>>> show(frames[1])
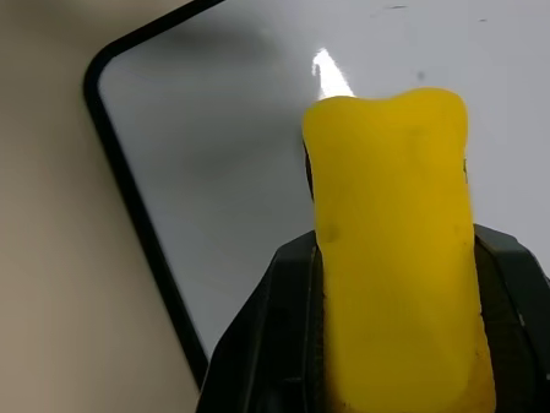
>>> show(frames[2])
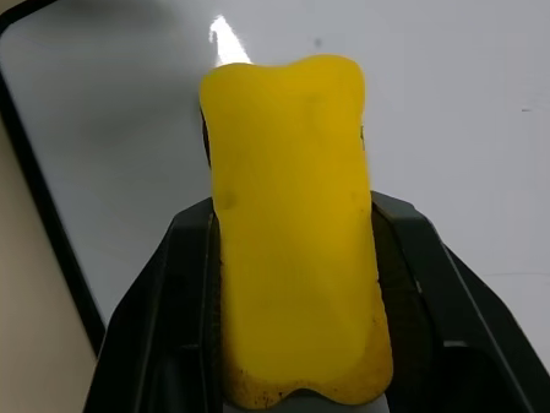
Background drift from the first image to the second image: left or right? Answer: left
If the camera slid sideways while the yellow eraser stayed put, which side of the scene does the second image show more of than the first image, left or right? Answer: right
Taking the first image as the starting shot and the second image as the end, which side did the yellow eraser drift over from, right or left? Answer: right
